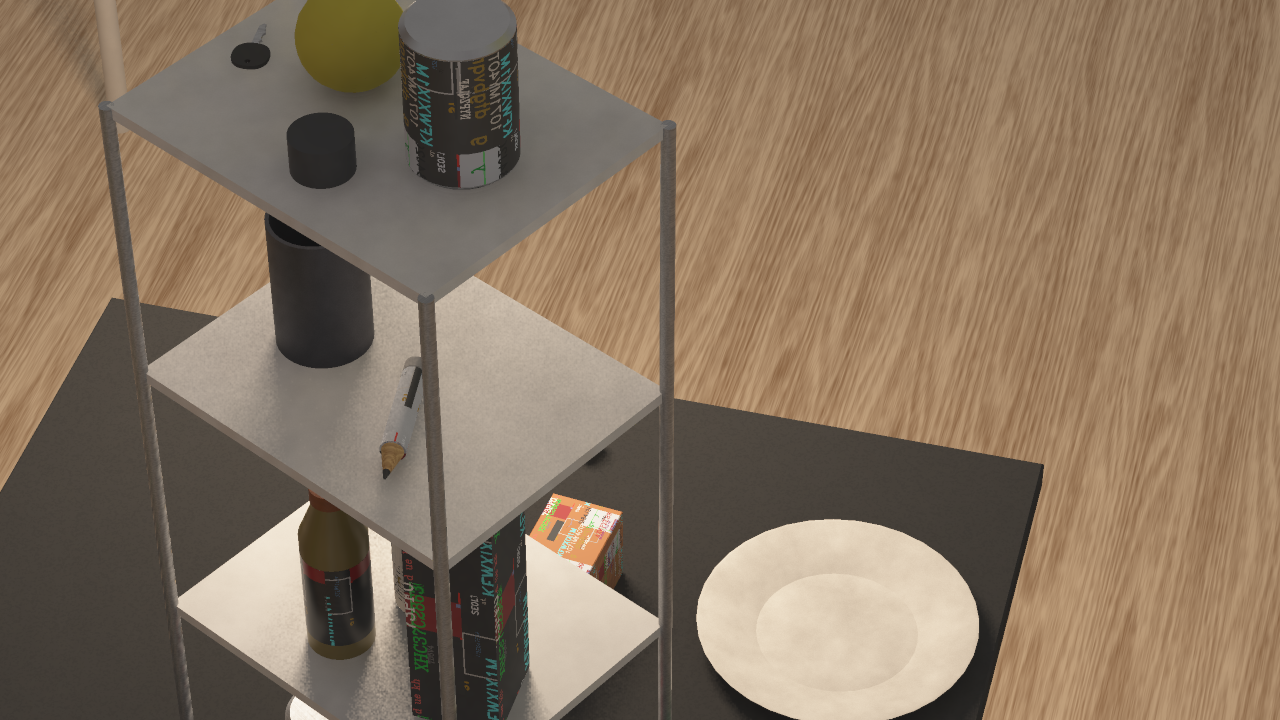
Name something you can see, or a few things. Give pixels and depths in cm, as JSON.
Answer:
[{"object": "marker", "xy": [402, 415], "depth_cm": 237.2}, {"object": "key", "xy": [252, 52], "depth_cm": 231.3}]

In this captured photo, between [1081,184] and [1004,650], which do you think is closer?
[1004,650]

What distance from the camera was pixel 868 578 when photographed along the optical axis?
2.943m

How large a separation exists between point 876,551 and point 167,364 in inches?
29.95

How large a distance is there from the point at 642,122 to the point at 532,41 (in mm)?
2483

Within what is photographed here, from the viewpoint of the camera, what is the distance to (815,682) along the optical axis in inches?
112.42

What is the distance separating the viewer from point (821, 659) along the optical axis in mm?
2875

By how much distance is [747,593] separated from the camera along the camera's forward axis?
9.590ft

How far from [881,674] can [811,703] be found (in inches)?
2.83

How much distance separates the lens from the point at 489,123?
7.141 ft

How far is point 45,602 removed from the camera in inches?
115.32

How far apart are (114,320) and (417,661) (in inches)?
33.02

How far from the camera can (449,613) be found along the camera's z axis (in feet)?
7.602

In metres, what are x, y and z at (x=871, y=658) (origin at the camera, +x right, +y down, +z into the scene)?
(0.192, 0.248, 2.875)

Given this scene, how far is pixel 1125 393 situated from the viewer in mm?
4200

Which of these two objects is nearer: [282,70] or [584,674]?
[282,70]

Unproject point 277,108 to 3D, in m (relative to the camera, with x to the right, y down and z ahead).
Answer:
(-0.238, -0.165, 2.273)

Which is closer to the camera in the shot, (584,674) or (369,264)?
(369,264)
